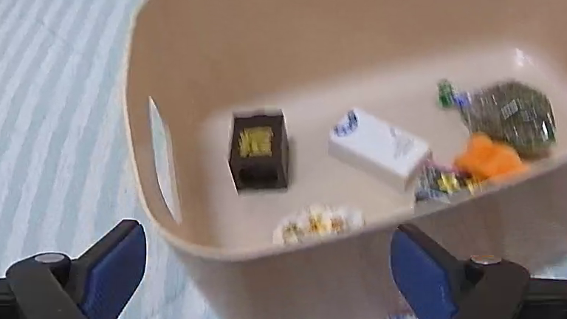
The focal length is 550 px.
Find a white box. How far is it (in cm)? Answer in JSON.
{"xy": [377, 148], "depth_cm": 33.3}
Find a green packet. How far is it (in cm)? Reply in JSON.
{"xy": [514, 114], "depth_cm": 32.2}
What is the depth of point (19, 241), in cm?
31.4
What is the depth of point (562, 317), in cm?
8.4
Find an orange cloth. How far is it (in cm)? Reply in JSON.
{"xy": [488, 159], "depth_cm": 29.8}
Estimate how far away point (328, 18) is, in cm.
35.7
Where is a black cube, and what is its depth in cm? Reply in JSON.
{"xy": [260, 151], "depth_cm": 32.2}
